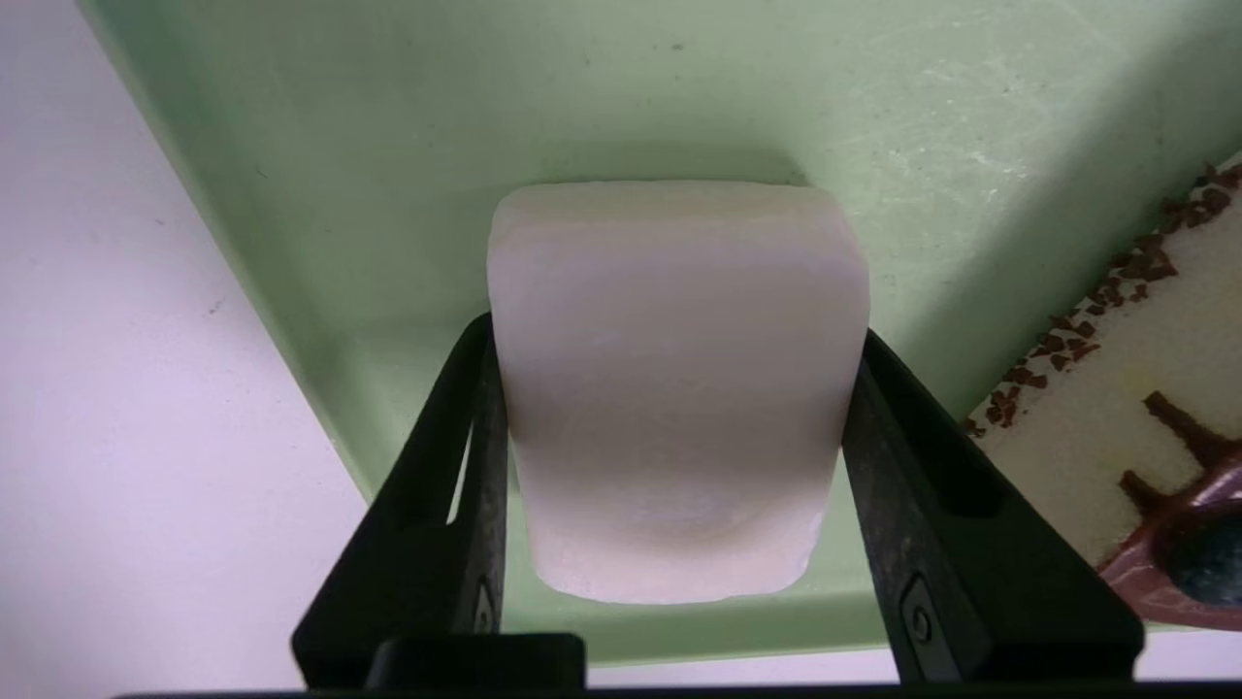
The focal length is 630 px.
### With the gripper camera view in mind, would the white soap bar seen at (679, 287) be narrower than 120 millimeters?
yes

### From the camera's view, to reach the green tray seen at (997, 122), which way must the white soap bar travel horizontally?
right

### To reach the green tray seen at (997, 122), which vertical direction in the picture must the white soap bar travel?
up

